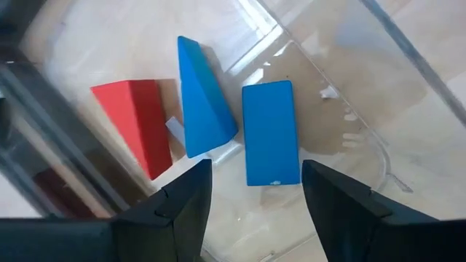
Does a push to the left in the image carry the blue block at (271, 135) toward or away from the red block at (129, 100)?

toward

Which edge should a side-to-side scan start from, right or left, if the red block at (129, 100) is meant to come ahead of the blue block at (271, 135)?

left

